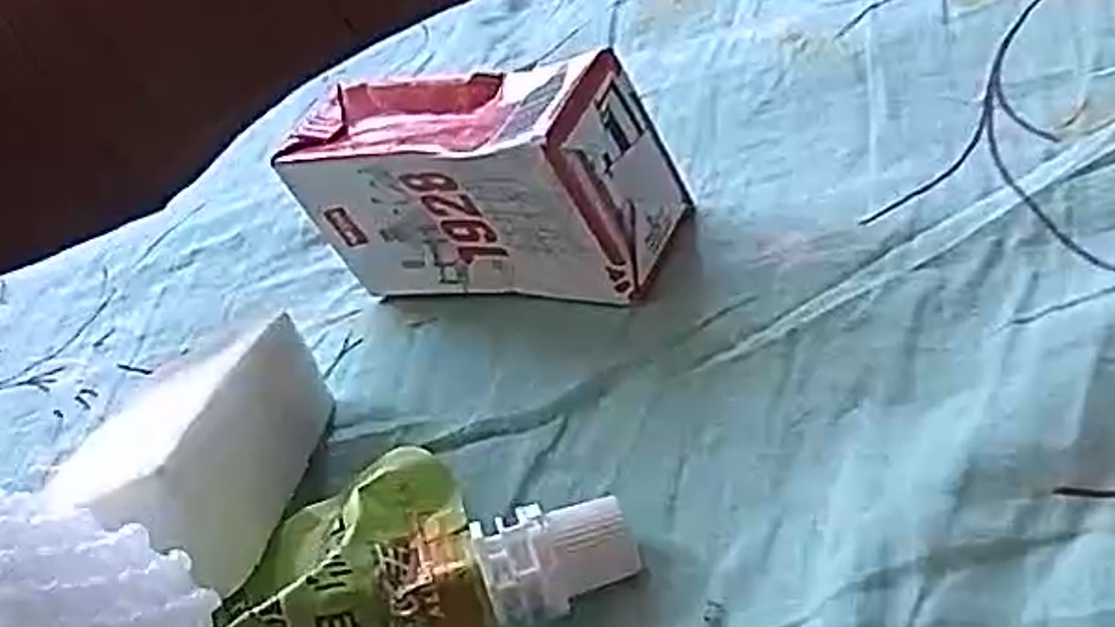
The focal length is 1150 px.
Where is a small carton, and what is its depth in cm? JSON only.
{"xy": [496, 182], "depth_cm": 23.6}
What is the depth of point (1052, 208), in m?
0.206
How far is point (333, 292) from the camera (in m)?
0.307
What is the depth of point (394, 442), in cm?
25.2
